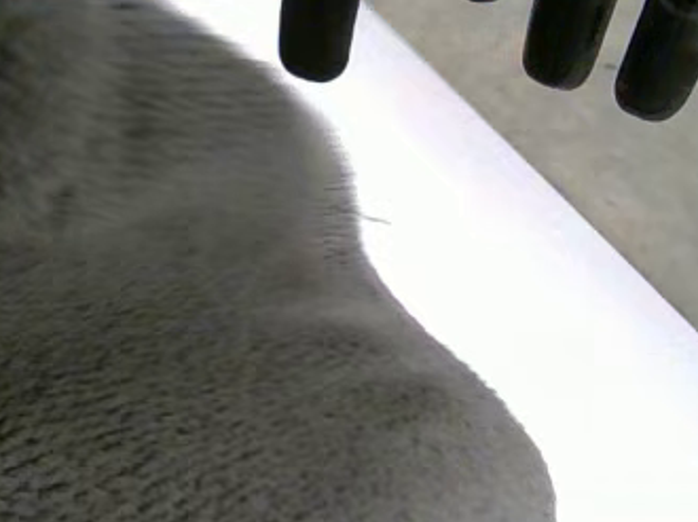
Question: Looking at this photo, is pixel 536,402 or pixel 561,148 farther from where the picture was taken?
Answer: pixel 561,148

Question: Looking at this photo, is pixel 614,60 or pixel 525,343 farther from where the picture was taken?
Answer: pixel 614,60

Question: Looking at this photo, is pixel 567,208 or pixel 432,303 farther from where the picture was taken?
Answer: pixel 567,208

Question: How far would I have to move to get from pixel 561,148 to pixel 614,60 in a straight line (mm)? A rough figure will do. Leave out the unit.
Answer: 79

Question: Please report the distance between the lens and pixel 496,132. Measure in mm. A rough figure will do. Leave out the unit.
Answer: 724

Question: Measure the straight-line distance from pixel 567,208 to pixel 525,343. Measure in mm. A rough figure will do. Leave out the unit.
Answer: 267

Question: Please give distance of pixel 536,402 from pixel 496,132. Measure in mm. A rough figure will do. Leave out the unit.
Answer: 377

